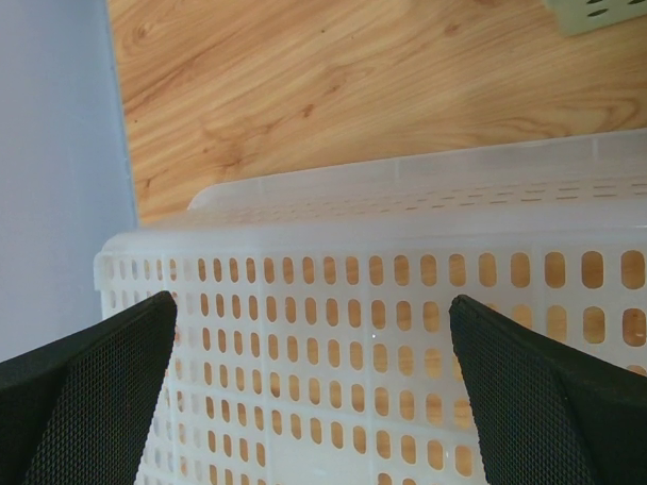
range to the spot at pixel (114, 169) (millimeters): 431
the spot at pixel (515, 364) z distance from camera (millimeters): 103
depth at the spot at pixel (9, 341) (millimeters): 337
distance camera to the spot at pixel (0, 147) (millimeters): 353
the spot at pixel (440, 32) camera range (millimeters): 250
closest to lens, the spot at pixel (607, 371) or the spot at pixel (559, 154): spot at pixel (607, 371)
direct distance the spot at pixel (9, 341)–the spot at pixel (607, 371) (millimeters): 386
